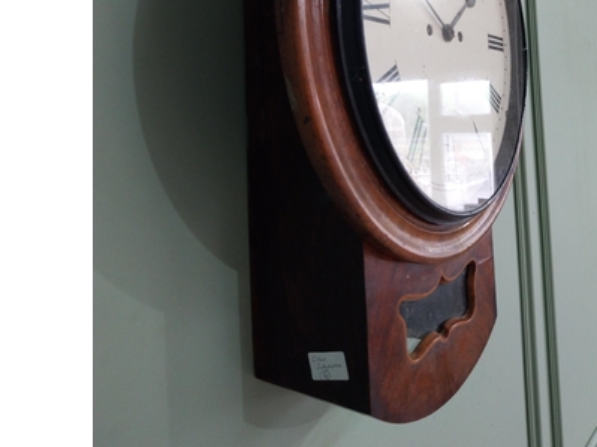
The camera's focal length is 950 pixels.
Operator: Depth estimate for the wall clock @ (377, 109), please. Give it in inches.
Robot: The depth is 28.7 in.
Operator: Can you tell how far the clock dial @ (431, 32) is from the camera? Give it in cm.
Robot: 83.1 cm from the camera.
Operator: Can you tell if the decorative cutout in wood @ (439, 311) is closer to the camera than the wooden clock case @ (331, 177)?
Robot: no
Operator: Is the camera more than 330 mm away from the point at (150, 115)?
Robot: yes
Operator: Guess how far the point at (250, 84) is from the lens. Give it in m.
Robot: Its depth is about 0.805 m.
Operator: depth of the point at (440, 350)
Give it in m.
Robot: The camera is 0.813 m from the point at (440, 350).
